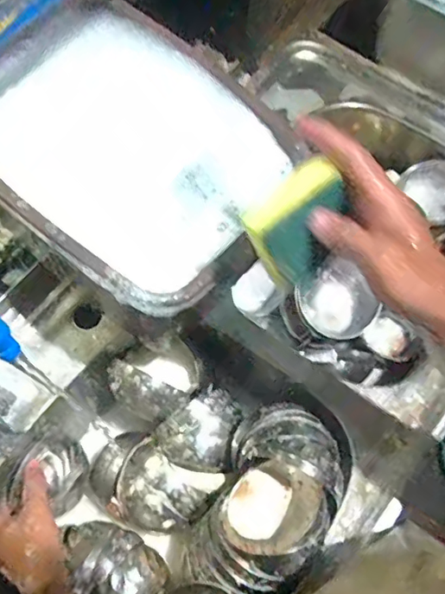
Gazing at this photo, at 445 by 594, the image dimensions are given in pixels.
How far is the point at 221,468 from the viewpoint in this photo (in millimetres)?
620

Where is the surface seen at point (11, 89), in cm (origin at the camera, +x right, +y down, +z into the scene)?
(-20.8, -20.2, 55.6)

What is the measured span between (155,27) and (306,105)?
1.078 ft

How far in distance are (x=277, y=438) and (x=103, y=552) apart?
0.787 ft

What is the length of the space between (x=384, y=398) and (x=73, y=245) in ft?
1.28

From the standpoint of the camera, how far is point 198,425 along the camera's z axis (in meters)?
0.64

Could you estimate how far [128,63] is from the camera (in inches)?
22.13

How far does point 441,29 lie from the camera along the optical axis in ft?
2.51

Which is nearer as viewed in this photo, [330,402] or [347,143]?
[347,143]

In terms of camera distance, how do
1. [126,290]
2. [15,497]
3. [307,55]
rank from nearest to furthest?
[126,290], [15,497], [307,55]

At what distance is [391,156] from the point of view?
864 millimetres

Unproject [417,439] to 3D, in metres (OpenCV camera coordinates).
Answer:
(0.223, 0.163, 0.602)

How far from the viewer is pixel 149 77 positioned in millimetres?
567

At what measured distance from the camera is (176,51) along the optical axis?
56.2cm

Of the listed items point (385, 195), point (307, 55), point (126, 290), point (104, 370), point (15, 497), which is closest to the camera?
point (385, 195)

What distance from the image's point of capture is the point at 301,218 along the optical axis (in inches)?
15.88

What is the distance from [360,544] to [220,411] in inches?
8.35

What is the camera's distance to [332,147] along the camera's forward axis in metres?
0.39

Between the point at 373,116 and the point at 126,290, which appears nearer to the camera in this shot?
the point at 126,290

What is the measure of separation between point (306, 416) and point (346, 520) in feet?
0.39

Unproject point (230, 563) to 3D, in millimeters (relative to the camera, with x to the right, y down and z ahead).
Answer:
(8, 266, 512)

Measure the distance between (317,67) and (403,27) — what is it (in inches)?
5.05

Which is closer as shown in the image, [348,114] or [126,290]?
[126,290]
